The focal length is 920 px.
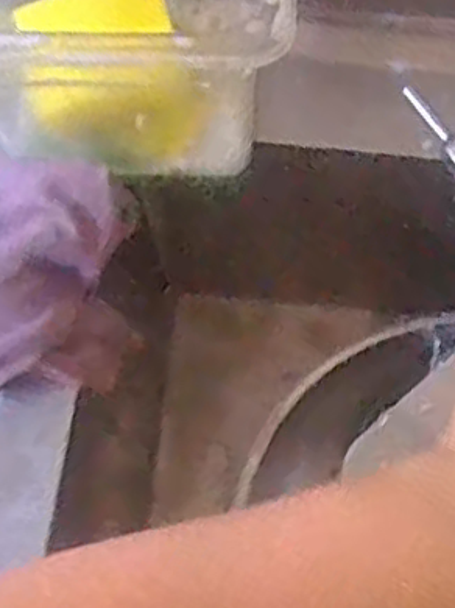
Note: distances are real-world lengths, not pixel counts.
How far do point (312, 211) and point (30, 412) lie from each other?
231mm

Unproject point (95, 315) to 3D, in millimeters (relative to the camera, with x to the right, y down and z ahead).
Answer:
(-69, 7, 498)

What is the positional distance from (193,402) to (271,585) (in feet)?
1.383

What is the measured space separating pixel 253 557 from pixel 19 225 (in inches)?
9.98

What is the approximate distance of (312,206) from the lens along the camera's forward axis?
1.953 ft

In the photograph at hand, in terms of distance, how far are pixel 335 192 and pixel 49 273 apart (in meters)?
0.201

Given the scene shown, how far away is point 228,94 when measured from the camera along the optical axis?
47.6 cm

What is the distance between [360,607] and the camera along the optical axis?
269 mm

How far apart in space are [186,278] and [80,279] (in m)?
0.187

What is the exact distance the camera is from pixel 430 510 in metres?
0.276

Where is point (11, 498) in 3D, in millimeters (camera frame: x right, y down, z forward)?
(-106, 96, 464)

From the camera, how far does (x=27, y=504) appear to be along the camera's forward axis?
1.524 ft

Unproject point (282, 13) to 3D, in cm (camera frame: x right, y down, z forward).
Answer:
(2.3, -11.7, 37.9)

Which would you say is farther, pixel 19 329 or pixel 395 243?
pixel 395 243

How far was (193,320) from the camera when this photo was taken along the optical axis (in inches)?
26.90

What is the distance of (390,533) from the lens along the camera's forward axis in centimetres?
27.3

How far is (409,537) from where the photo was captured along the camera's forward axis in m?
0.272

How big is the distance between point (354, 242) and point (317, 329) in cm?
13.7

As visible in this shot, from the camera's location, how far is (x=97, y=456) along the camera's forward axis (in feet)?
1.986
